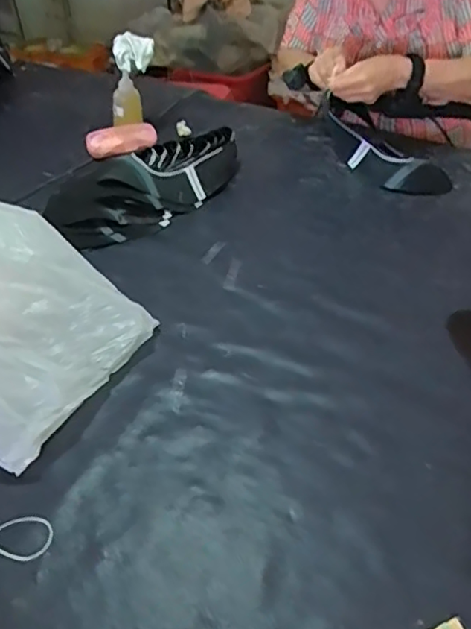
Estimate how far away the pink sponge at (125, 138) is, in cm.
123.3
